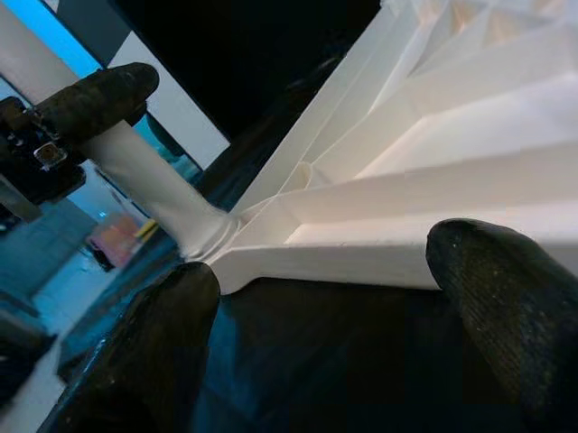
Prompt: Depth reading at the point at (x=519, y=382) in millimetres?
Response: It's about 67 mm away.

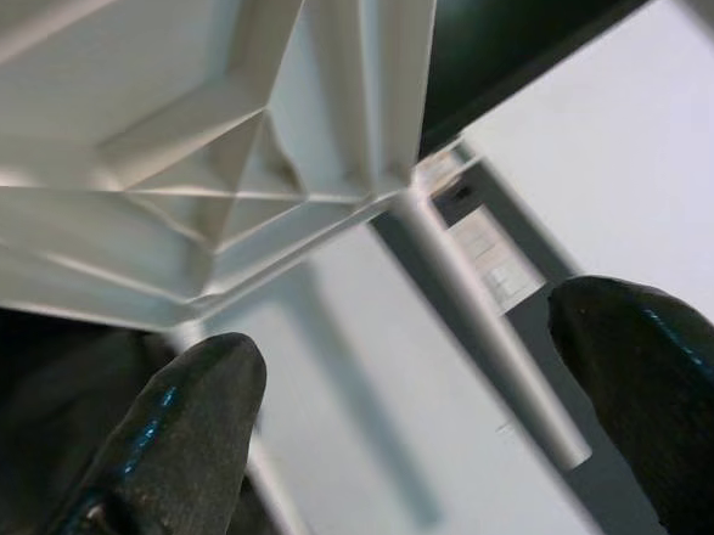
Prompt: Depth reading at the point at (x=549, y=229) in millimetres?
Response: It's about 729 mm away.

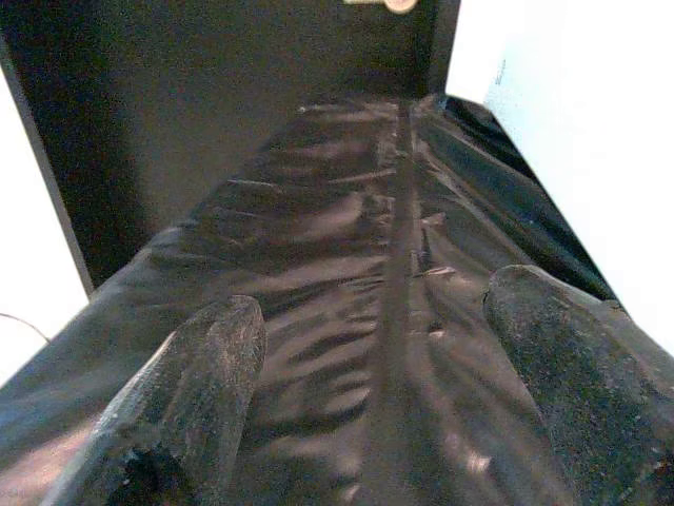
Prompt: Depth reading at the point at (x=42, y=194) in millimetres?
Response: It's about 907 mm away.

